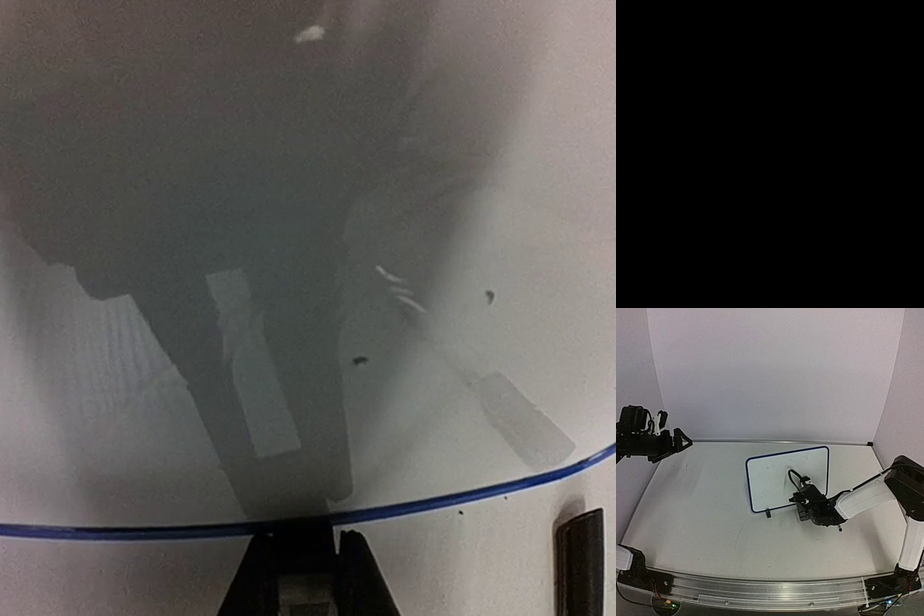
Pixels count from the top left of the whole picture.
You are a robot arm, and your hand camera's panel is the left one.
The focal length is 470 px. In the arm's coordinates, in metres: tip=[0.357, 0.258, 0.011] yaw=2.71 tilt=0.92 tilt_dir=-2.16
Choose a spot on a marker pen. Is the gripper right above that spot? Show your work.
Marker pen: pixel (303, 596)
Spot straight below the gripper: (319, 550)
Gap right in the picture ≈ -0.003 m
Gap up in the picture ≈ -0.010 m
Picture right, in the arm's axes = (cos(yaw), sin(yaw)) = (cos(2.71), sin(2.71)) = (-0.908, 0.418)
Picture up, in the arm's axes = (-sin(yaw), cos(yaw)) = (-0.418, -0.908)
Move = gap right * picture right + gap up * picture up = -0.003 * (-0.908, 0.418) + (-0.010) * (-0.418, -0.908) = (0.007, 0.008) m
New position = tip + move = (0.357, 0.258) + (0.007, 0.008) = (0.364, 0.266) m
Distance to move = sqrt(0.007^2 + 0.008^2) = 0.011 m
Lined up (within 0.02 m)? 0.011 < 0.02, so yes
